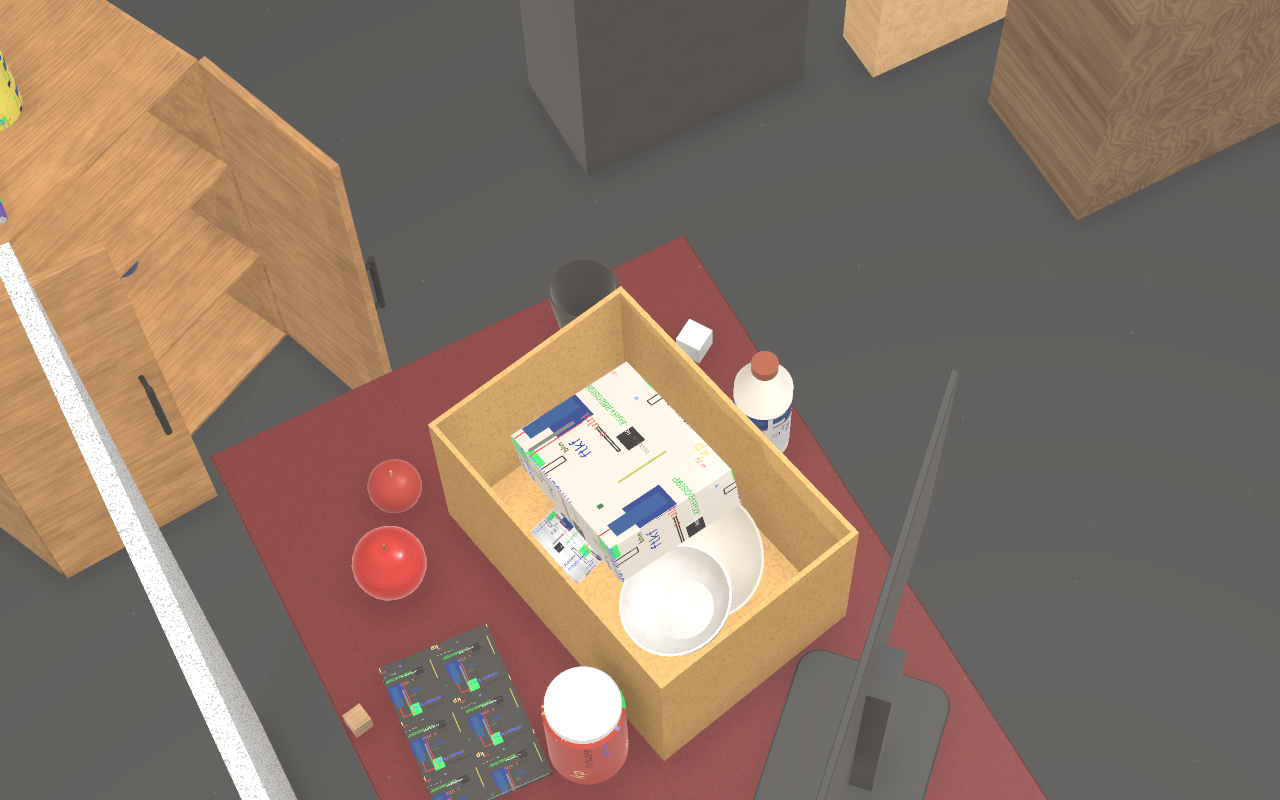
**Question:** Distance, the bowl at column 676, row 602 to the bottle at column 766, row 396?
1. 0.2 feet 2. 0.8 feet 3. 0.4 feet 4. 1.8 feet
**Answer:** 2

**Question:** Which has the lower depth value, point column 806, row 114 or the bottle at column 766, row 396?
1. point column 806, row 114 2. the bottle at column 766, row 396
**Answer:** 2

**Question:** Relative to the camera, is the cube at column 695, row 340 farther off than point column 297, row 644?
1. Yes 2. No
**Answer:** 2

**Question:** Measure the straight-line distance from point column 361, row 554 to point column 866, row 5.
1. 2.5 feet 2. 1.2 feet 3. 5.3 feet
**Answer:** 3

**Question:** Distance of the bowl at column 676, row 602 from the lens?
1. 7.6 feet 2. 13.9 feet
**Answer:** 1

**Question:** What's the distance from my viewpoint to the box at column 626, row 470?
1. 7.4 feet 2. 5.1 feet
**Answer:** 1

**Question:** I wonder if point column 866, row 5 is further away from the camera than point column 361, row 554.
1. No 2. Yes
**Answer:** 2

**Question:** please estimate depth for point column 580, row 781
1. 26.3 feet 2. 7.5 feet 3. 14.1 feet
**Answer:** 2

